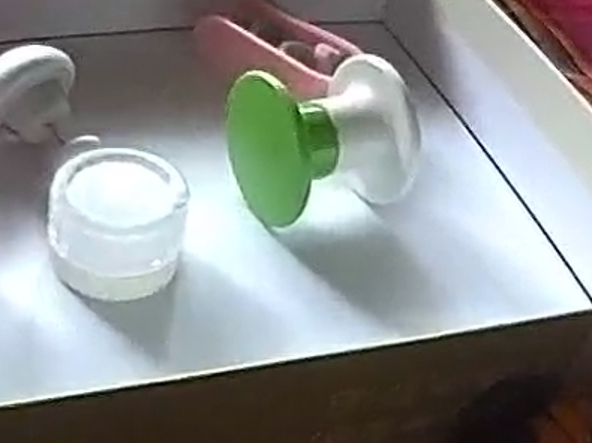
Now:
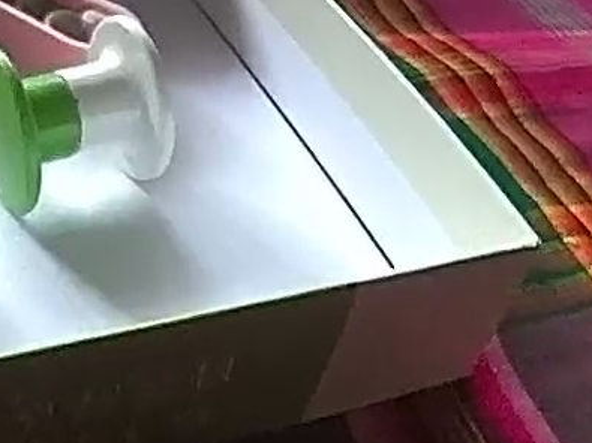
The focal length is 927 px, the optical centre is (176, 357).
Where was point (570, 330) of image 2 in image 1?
out of view
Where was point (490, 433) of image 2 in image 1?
out of view
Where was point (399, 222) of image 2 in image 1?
out of view
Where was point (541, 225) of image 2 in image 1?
out of view
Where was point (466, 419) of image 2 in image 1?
out of view
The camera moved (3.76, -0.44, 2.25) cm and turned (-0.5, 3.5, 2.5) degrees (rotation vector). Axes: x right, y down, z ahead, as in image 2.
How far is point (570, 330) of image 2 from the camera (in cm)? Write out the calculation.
Same point in image 1: out of view, so can't triangulate
Depth by eye ≈ 18.0 cm
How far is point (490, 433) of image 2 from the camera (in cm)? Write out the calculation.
Same point in image 1: out of view, so can't triangulate
Depth by eye ≈ 16.1 cm
